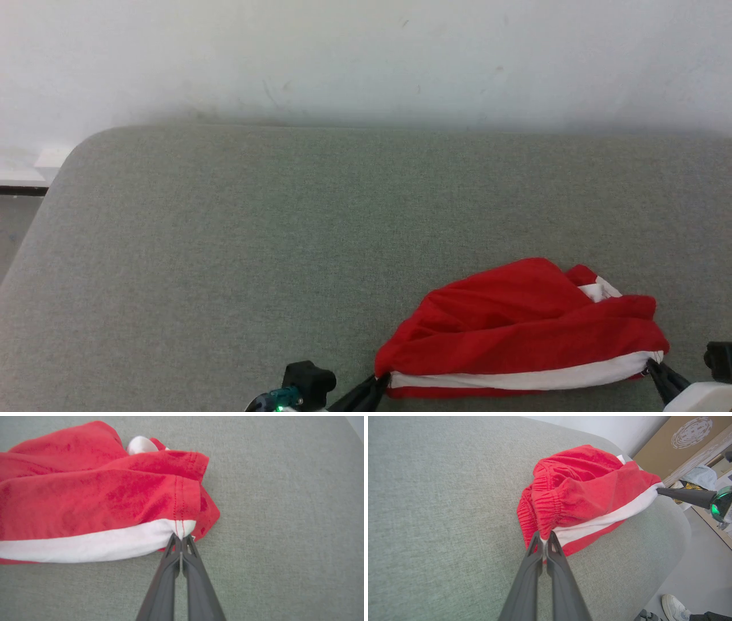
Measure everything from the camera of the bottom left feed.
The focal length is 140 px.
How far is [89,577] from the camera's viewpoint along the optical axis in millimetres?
130

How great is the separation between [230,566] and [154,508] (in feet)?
0.296

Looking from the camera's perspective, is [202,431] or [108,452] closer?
[108,452]

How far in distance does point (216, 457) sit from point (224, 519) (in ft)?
0.286

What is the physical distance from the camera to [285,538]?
0.465ft

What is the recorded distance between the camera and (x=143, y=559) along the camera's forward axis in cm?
13.4

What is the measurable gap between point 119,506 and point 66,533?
2.31 inches

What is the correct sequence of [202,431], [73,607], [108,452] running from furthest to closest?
[202,431] > [108,452] > [73,607]

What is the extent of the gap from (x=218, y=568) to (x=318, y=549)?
4.26 inches

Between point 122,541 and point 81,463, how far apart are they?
0.100m

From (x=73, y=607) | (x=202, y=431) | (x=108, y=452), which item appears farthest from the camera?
(x=202, y=431)

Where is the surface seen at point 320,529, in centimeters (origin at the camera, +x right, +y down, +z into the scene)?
(14.9, 0.1, 14.4)

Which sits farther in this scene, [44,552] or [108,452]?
[108,452]

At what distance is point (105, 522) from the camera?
130 millimetres

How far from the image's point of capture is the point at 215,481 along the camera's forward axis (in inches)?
6.49

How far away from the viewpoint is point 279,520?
14.7cm

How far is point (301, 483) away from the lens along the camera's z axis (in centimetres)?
16.0

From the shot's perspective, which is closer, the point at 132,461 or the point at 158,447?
the point at 132,461

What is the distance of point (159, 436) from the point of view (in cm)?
19.1

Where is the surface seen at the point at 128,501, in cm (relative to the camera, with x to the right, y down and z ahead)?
(-4.8, -2.5, 12.8)

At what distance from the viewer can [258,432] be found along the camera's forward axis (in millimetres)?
192

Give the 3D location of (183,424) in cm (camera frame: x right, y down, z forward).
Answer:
(0.3, -15.0, 19.7)

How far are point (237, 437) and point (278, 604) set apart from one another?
20.7 centimetres
